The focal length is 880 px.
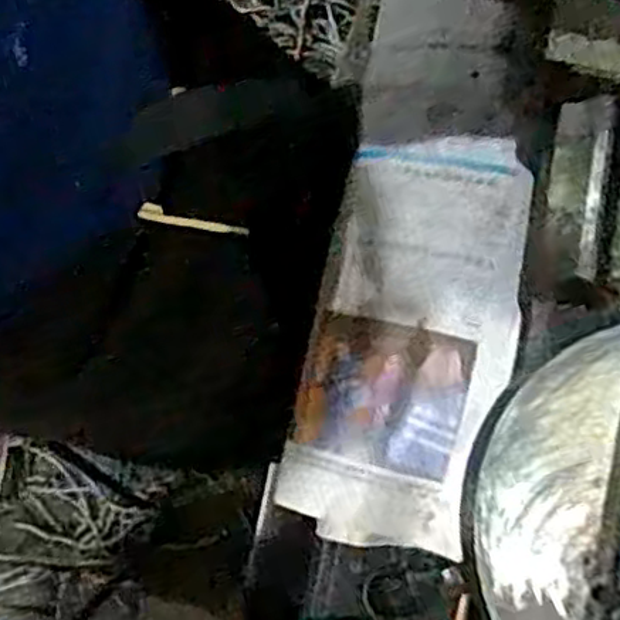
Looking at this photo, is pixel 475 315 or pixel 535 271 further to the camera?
pixel 475 315

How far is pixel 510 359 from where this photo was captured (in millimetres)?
526

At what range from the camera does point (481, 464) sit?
1.370ft

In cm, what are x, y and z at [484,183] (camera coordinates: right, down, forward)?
(10.2, -7.6, 54.0)

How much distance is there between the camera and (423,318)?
52.6cm

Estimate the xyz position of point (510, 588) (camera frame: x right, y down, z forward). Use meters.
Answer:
(0.084, 0.119, 0.410)

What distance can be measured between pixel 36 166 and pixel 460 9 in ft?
0.93

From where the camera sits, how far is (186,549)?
3.828 feet

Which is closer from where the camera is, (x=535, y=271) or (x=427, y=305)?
(x=535, y=271)

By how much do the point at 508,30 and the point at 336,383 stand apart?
234 millimetres

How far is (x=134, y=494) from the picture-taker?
118.3 cm

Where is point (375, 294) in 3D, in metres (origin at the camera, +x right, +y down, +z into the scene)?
(0.038, -0.011, 0.543)

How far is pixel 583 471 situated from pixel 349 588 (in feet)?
0.56

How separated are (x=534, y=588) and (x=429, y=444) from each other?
0.12 meters

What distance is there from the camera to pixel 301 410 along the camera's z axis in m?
0.55

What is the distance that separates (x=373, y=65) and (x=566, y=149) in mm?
199

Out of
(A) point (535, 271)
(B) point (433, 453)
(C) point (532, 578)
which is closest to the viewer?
(C) point (532, 578)

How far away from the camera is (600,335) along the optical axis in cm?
41.8

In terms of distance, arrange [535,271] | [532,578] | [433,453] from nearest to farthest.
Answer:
[532,578], [535,271], [433,453]

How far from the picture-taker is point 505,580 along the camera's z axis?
1.345 feet

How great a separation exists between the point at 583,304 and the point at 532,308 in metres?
0.02

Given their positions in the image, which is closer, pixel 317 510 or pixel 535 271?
pixel 535 271

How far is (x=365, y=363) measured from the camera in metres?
0.53
